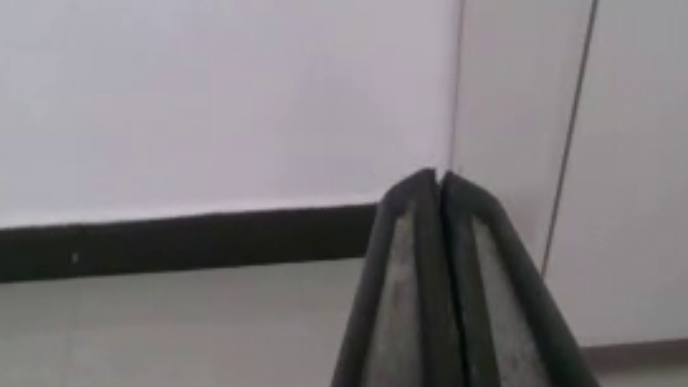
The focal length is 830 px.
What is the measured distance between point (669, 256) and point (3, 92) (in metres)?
0.52

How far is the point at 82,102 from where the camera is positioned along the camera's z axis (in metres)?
0.68

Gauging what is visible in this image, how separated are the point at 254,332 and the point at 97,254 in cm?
16.2

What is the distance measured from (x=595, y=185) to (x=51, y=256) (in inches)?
19.65

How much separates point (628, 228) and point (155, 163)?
0.41 m

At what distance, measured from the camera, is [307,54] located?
68.1 cm

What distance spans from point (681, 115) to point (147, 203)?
0.47 m

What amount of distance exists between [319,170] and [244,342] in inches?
6.60

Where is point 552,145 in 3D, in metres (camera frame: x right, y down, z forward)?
(0.120, -0.028, 0.475)

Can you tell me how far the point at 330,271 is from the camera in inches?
30.86

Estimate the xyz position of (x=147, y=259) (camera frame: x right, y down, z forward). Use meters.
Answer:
(-0.182, 0.061, 0.771)

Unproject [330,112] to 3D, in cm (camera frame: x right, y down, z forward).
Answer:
(-1.2, -6.9, 71.5)

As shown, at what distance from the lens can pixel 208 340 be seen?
734mm

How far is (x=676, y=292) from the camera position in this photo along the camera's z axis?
0.56m

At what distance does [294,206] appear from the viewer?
765mm

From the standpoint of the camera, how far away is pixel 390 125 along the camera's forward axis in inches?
28.69

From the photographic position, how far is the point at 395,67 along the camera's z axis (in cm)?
69.5

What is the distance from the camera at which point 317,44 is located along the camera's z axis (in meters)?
0.68
